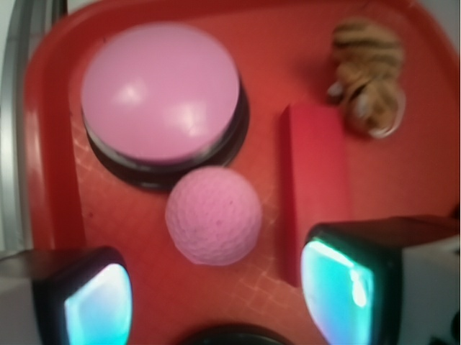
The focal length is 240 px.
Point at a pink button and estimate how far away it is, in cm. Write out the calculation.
Pixel: (160, 90)
Opposite edges: (84, 76), (235, 107)
Apparent size = √((235 − 84)² + (107 − 76)²) = 154 px
True size ≈ 6.6 cm
Depth = focal length × true size ÷ apparent size = 240 × 6.6 ÷ 154 = 10.3 cm
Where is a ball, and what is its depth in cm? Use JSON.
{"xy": [213, 215], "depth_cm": 8.5}
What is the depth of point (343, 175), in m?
0.114
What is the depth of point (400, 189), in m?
0.131
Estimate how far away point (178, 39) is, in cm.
10.5
